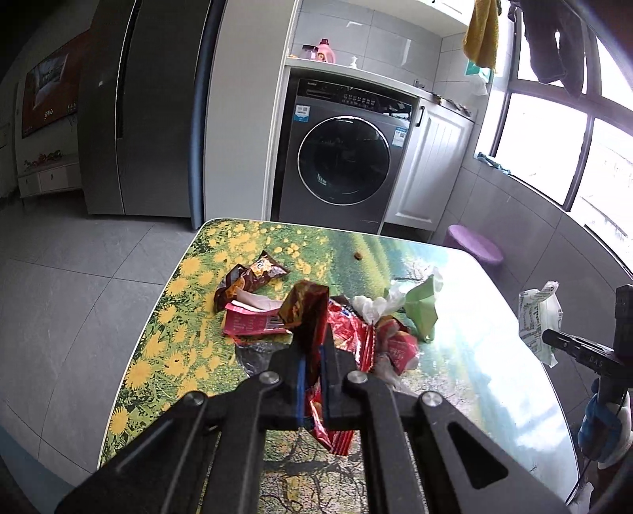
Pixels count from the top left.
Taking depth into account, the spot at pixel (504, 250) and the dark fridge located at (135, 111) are 196.7 cm apart.
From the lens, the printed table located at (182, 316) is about 24.5 cm away.
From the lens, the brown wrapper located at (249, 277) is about 27.9 cm away.
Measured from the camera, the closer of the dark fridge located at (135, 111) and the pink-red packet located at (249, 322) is the pink-red packet.
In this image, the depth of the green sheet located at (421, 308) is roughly 24.9 cm.
